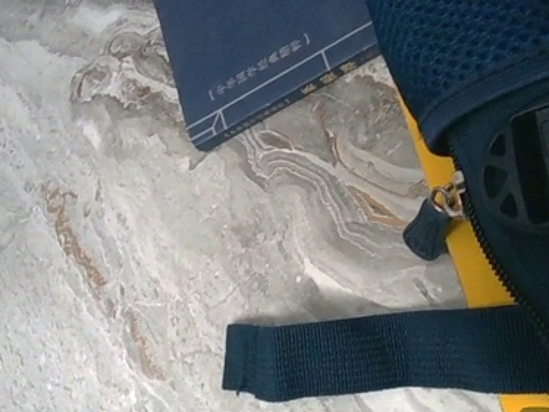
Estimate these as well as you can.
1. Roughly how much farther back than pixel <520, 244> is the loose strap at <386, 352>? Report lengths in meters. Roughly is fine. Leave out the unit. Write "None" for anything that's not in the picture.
0.06
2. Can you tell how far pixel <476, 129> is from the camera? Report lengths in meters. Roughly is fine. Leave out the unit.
0.14
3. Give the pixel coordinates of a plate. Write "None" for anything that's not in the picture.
None
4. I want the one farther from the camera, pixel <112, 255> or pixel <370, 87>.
pixel <112, 255>
